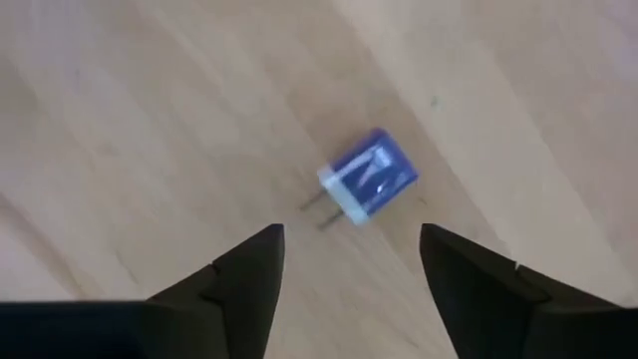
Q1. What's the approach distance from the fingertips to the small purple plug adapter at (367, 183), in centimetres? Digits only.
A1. 4.0

